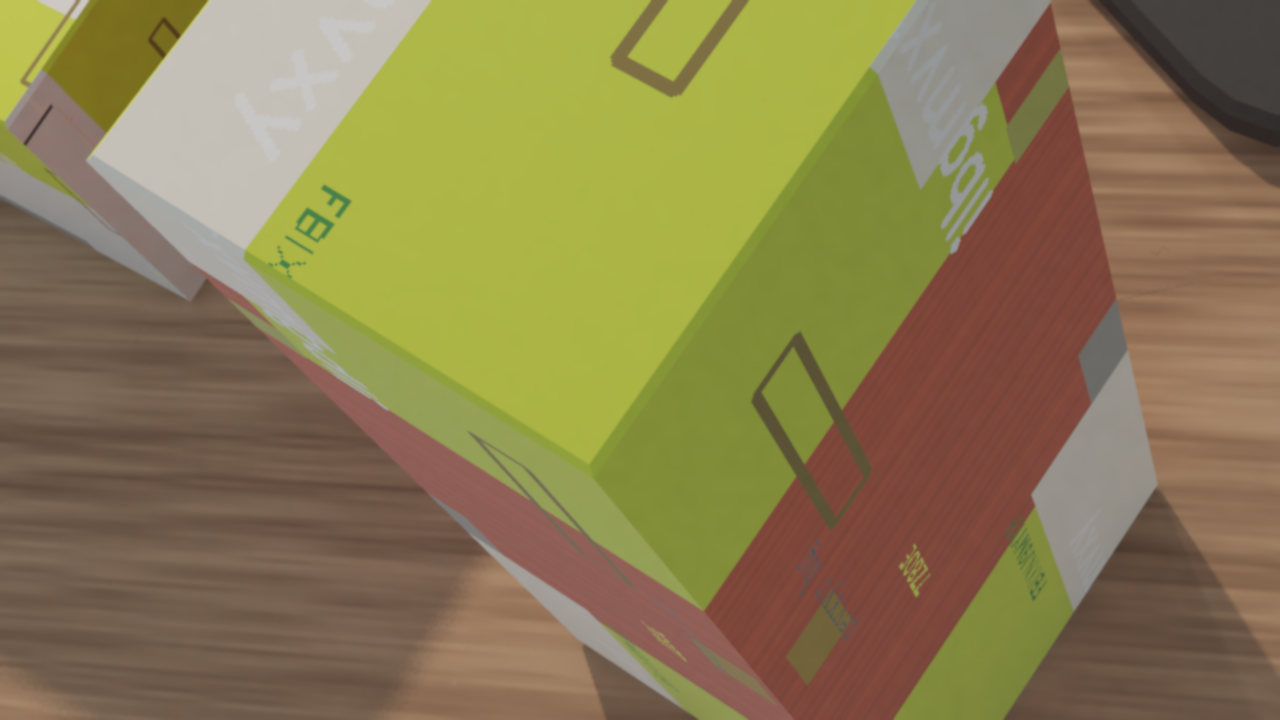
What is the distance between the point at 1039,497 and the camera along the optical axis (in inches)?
13.94

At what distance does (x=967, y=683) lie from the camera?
37.1cm

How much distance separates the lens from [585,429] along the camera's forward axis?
0.762ft

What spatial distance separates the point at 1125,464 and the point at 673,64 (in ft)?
0.533

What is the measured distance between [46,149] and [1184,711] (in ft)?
0.669

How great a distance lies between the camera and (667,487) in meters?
0.246

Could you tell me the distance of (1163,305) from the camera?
418mm

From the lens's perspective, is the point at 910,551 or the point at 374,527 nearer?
the point at 910,551

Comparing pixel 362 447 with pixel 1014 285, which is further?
pixel 362 447

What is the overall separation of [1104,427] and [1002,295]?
0.233 feet

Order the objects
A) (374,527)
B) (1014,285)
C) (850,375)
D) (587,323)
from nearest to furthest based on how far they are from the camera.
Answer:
1. (587,323)
2. (850,375)
3. (1014,285)
4. (374,527)

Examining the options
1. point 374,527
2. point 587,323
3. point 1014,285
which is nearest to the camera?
point 587,323

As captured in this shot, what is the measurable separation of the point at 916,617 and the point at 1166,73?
0.139 metres

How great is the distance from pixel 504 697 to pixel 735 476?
0.173m

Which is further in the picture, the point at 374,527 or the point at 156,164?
the point at 374,527

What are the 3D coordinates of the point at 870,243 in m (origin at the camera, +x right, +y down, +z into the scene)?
(0.024, -0.012, 0.258)

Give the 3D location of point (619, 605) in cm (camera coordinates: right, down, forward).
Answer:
(-0.3, 3.2, 32.4)

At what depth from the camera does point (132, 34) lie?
1.377ft

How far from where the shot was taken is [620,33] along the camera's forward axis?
247 mm

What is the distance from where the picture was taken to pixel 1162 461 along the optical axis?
1.339ft

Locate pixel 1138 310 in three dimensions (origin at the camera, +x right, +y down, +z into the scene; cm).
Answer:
(8.3, -0.8, 41.9)

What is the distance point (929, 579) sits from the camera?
1.084 ft
